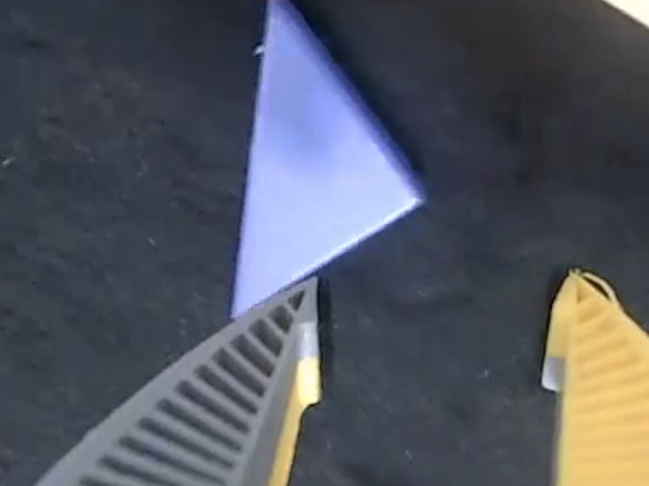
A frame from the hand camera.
Query: Estimate depth: the spot at (273,184).
[A] 0.145m [B] 0.234m
Result: [A]
Query: Please tell me the depth of the spot at (67,237) as seen from the camera.
[A] 0.106m [B] 0.165m [C] 0.044m [D] 0.068m
Result: [B]
Query: distance from the black counter seen at (19,47) to the purple triangle seen at (310,154)?
[A] 0.197m [B] 0.061m [C] 0.110m
Result: [B]
Query: how far the spot at (67,237) from the spot at (218,376)
[A] 0.236m [B] 0.135m [C] 0.044m [D] 0.077m
Result: [D]
